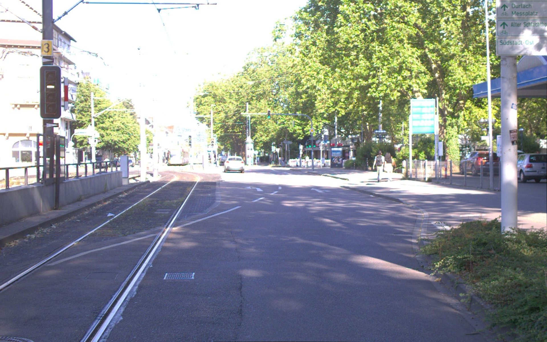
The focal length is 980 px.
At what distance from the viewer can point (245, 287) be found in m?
11.6

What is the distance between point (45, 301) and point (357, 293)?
3.44 m

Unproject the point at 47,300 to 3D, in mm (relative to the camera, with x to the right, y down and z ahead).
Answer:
(-2402, 1416, 10469)

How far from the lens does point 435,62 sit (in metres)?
75.7

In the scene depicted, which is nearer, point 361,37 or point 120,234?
point 120,234

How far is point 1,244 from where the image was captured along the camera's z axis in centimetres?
1560

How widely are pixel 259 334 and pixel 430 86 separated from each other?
58.4 m

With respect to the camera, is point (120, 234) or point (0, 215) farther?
point (120, 234)

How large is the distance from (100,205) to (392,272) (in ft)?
51.2

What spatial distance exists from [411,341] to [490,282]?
2.62 m

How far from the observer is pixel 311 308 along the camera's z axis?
1004 cm

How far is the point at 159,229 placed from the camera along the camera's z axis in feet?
65.8

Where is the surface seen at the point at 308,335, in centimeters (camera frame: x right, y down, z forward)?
(32, 147, 856)

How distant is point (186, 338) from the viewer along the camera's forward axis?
8335 millimetres

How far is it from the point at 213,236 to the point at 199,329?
10106 mm

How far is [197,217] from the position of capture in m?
24.2

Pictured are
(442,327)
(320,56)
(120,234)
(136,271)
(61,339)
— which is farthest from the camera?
(320,56)

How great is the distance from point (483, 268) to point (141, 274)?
175 inches

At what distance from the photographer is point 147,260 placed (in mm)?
14376

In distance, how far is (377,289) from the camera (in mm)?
11552

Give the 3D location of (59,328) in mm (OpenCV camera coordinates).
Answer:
(-1906, 1435, 8785)

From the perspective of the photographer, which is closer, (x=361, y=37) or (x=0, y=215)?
(x=0, y=215)

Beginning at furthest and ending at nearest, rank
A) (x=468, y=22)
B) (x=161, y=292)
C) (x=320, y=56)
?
(x=320, y=56) → (x=468, y=22) → (x=161, y=292)
